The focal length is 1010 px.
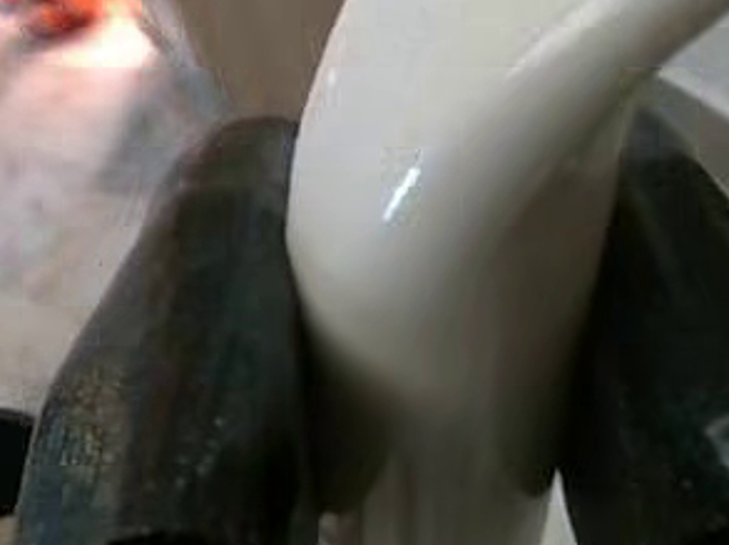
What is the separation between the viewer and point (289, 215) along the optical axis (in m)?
0.067

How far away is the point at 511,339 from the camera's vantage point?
0.064m

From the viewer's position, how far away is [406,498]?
76 mm

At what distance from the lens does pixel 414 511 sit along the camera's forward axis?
78 mm

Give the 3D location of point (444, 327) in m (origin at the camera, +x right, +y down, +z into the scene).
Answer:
(0.005, 0.003, 0.062)

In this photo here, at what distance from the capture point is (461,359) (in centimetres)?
6.4

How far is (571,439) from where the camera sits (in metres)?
0.075

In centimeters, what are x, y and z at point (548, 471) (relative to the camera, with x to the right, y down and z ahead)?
(1.4, 1.5, 8.1)

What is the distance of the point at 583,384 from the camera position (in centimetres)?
7.0

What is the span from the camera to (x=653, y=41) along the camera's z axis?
0.055 metres

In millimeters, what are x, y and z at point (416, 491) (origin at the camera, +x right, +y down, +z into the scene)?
(4, 16, 76)

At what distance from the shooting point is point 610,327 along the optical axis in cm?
6.7
